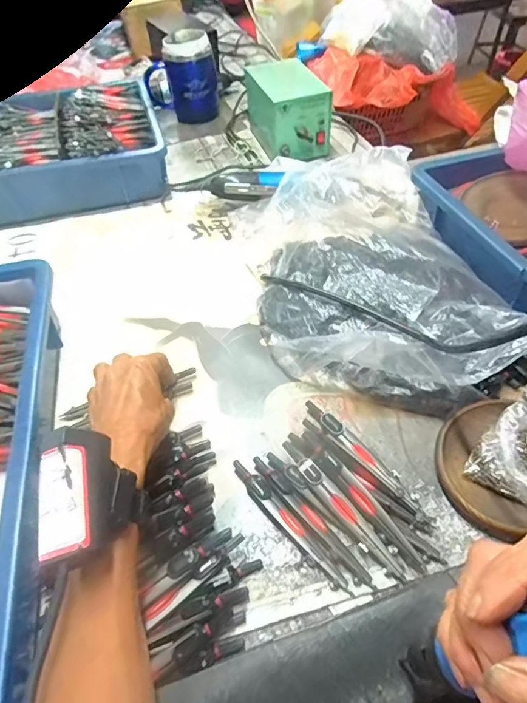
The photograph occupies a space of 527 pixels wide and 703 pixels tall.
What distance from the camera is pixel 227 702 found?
0.916 ft

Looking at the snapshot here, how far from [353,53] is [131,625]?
3.088ft

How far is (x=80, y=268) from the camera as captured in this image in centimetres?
57.3

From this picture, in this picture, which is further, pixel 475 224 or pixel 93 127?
pixel 93 127

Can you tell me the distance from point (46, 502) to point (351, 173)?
522 mm

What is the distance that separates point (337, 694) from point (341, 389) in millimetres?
235

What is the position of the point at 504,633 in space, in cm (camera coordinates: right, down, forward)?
(9.7, 11.3, 18.5)

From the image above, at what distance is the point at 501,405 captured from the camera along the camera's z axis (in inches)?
15.78

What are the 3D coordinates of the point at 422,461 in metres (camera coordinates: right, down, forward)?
(0.135, 0.093, 0.390)

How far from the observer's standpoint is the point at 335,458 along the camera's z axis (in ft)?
1.222

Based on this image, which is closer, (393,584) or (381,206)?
(393,584)

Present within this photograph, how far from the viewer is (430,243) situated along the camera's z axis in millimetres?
540

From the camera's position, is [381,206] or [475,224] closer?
[475,224]

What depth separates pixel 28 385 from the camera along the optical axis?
1.204 feet

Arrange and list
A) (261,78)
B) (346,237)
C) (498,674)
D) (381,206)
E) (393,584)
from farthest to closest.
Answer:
1. (261,78)
2. (381,206)
3. (346,237)
4. (393,584)
5. (498,674)

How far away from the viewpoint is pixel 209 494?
0.372 m

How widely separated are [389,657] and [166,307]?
390 mm

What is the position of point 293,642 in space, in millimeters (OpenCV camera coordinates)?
(19, 189, 298)

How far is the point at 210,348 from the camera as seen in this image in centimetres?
48.7

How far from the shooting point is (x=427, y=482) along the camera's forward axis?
378 millimetres

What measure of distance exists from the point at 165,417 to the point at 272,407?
0.117 metres

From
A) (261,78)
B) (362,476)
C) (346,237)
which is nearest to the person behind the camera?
(362,476)

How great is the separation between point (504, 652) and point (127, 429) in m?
0.243
